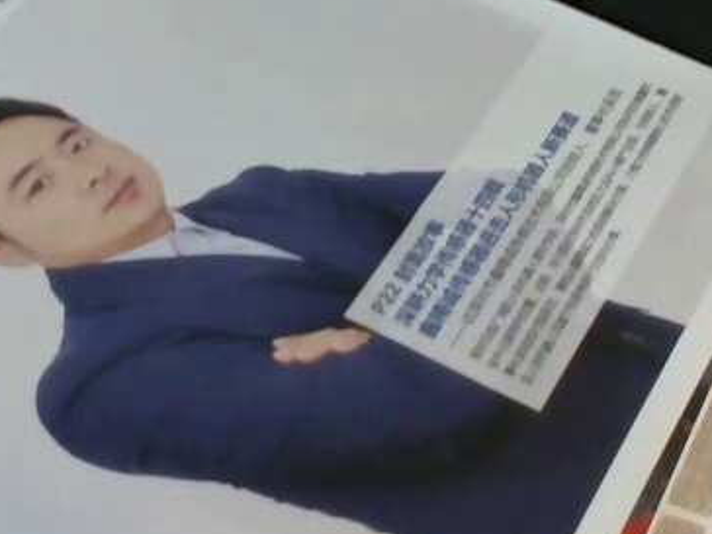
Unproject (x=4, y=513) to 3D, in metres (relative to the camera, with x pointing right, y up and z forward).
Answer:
(-0.074, -0.052, 0.246)

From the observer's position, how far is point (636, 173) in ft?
1.006

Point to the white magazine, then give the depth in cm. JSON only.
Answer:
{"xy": [184, 366], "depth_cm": 26.9}

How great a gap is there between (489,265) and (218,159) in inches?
2.93

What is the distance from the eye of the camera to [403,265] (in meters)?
0.289

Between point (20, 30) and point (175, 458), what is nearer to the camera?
point (175, 458)

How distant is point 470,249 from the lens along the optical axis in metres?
0.292

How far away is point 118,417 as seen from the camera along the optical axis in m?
0.261

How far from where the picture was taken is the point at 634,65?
32.5cm

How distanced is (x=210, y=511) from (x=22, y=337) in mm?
63

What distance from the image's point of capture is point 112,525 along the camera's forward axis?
246 mm

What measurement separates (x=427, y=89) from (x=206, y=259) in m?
0.079

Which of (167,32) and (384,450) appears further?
(167,32)

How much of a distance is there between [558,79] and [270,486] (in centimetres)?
13.9

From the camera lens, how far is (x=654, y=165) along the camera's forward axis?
1.011ft

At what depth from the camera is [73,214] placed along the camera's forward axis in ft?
0.963

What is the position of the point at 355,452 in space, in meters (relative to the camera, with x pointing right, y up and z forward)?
(0.000, -0.041, 0.259)
